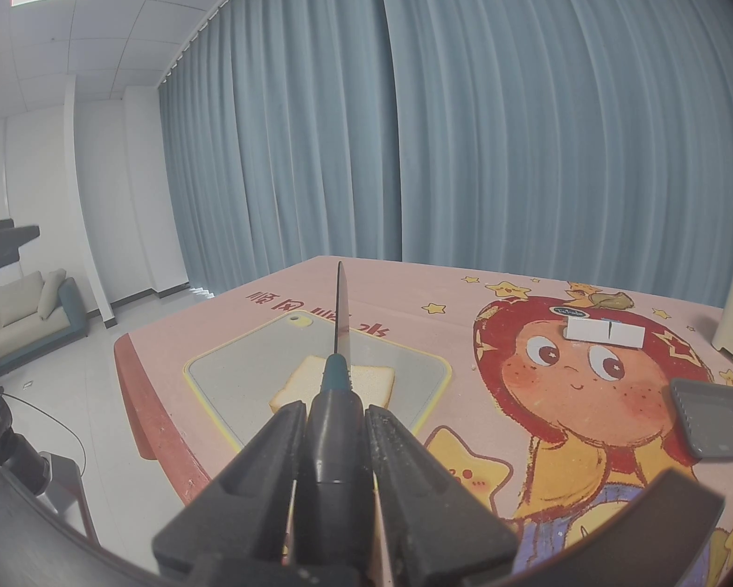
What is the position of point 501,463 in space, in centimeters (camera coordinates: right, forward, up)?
(9.9, 14.2, -12.0)

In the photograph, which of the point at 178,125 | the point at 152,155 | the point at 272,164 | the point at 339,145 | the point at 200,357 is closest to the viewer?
the point at 200,357

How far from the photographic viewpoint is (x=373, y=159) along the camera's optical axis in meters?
1.014

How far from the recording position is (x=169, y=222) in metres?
2.447

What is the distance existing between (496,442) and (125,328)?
10.314ft

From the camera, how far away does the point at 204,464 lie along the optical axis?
0.138m

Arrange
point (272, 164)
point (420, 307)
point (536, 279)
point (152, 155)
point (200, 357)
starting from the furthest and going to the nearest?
1. point (152, 155)
2. point (272, 164)
3. point (536, 279)
4. point (420, 307)
5. point (200, 357)

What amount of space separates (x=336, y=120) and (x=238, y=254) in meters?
1.379

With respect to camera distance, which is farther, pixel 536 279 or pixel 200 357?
pixel 536 279

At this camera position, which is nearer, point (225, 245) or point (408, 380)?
point (408, 380)

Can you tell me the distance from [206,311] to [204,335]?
0.102 metres

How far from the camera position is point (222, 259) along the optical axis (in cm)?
206.4

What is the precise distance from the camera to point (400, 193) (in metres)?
1.046

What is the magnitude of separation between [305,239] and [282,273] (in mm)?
913

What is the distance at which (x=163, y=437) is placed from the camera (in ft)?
0.494

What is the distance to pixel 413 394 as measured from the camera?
0.698 ft

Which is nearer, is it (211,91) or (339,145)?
(339,145)

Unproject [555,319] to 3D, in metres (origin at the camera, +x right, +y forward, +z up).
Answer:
(0.278, 0.309, -0.039)

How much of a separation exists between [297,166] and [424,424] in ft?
4.732

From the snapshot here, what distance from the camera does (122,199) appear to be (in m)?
2.019

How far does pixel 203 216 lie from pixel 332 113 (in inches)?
69.64

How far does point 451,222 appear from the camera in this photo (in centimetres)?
96.3

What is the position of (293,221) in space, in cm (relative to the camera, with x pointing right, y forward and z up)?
(-45.8, 144.4, 45.8)
